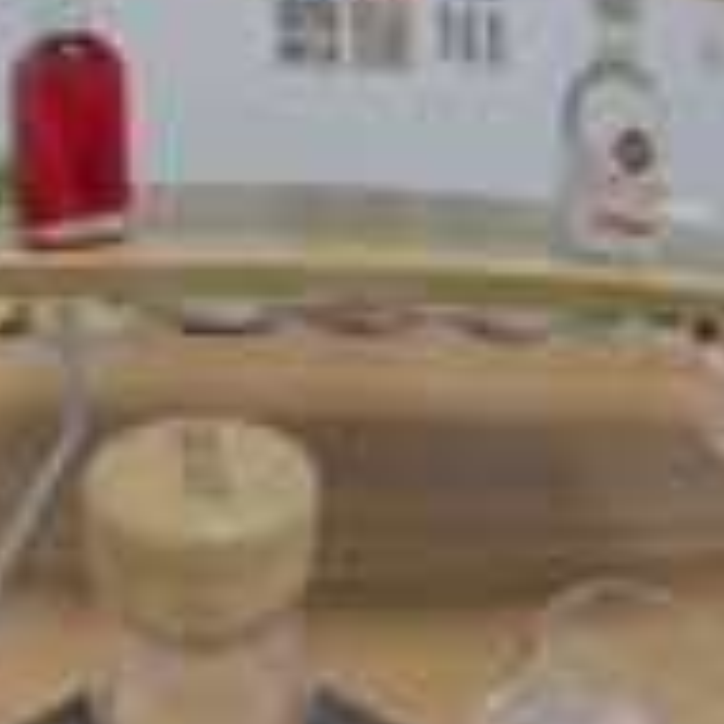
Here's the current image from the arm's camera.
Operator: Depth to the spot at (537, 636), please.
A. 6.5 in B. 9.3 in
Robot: A.
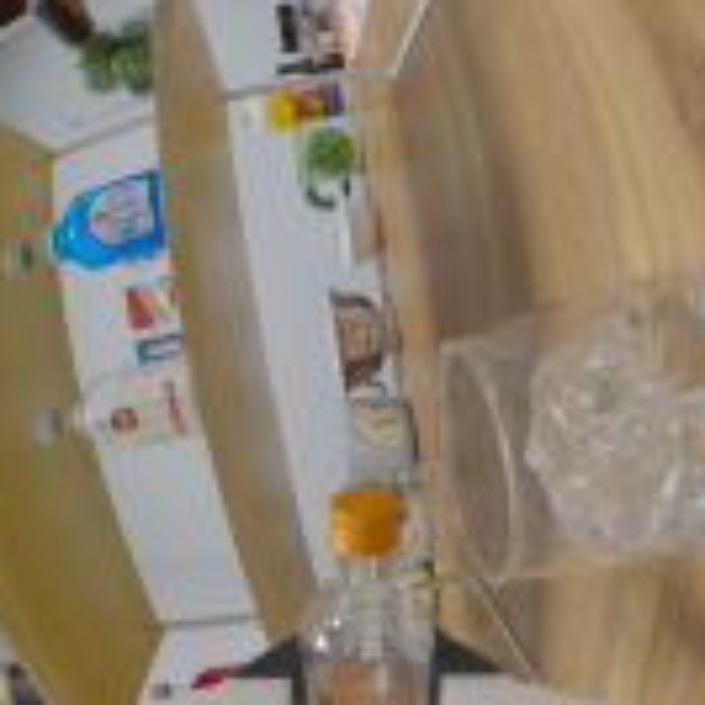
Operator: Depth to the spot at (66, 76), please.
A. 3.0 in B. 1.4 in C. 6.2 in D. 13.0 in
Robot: C.
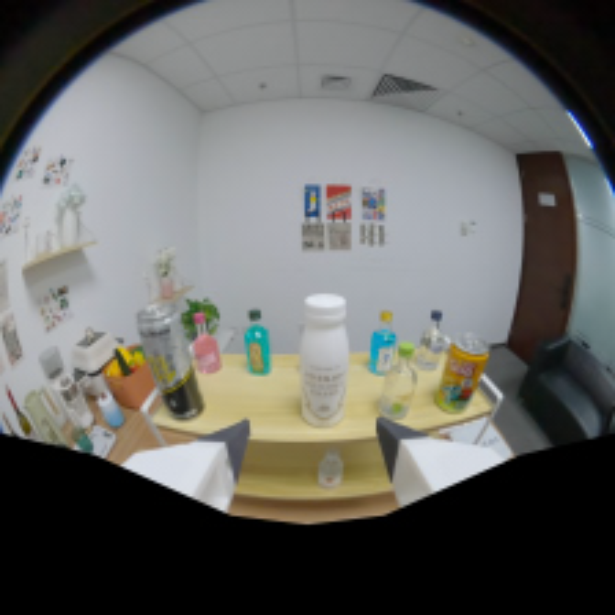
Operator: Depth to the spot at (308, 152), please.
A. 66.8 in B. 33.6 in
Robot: A.
